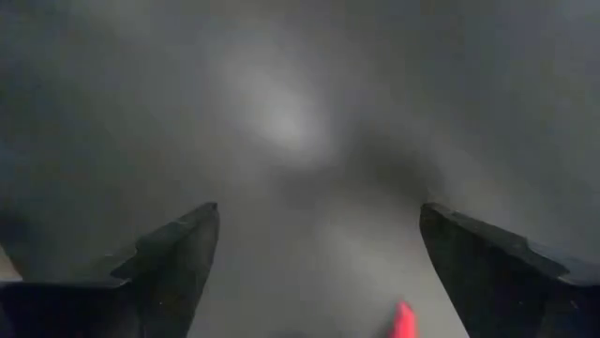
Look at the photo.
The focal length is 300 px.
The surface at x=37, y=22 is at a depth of 24.5 cm.
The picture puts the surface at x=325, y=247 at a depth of 20.9 cm.
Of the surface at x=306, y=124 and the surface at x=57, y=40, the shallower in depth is the surface at x=306, y=124.
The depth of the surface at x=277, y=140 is 21.1 cm.
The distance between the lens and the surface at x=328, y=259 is 20.9 cm.
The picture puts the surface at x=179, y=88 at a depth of 22.3 cm.
